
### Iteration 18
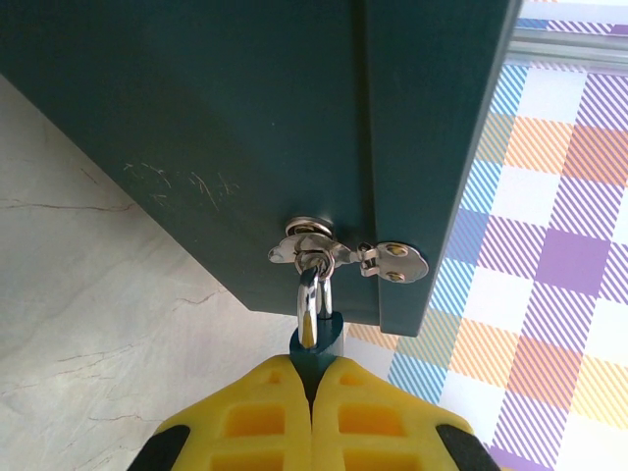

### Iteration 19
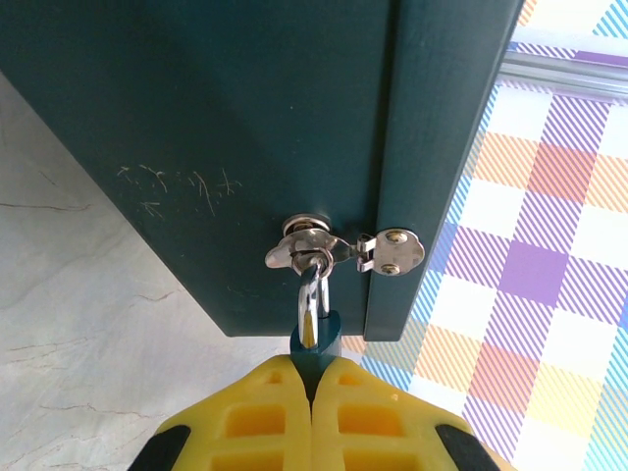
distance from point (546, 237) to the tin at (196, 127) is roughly 70.1 centimeters
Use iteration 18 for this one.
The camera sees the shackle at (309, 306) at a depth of 8.4 centimeters.

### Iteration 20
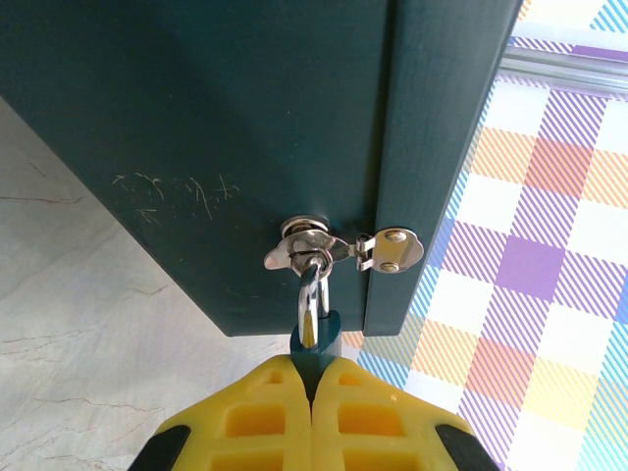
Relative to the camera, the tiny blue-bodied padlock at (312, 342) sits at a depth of 8.5 centimeters.
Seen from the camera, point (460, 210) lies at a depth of 66.9 centimeters.
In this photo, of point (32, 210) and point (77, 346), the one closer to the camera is point (32, 210).

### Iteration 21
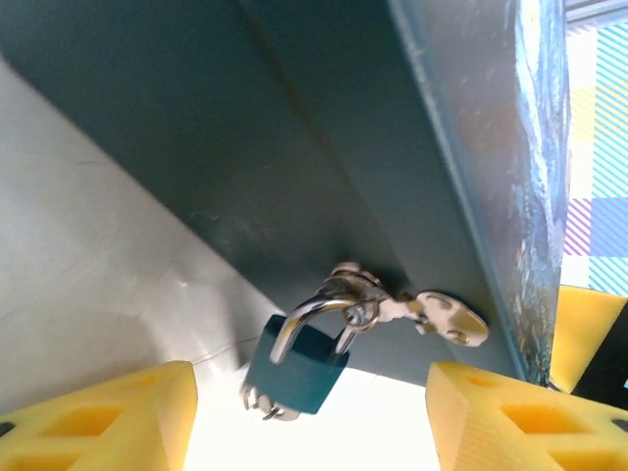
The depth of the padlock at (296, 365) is 9.5 centimeters.

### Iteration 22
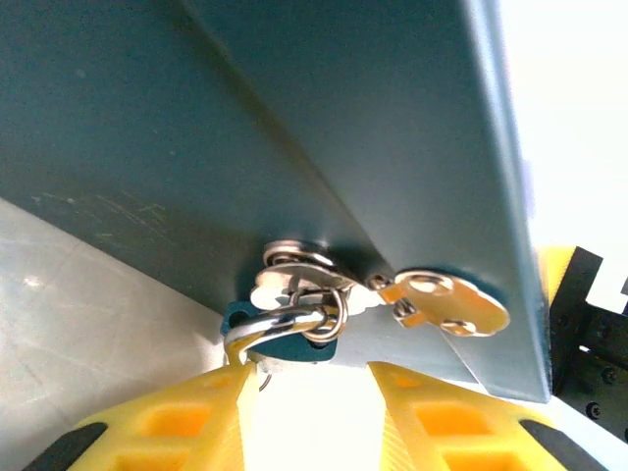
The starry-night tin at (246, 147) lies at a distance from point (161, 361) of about 6.0 centimeters.
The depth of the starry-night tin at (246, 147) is 4.6 centimeters.
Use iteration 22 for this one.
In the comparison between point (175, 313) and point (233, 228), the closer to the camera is point (233, 228).
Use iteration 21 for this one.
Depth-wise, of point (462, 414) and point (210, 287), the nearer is point (462, 414).
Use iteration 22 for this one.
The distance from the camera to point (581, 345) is 16.5 centimeters.
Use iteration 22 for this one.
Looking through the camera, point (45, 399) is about 6.7 centimeters away.
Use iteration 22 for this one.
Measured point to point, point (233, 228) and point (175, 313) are 3.7 centimeters apart.
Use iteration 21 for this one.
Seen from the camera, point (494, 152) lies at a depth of 6.3 centimeters.
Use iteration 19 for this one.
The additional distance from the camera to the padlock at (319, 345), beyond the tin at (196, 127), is 2.0 centimeters.
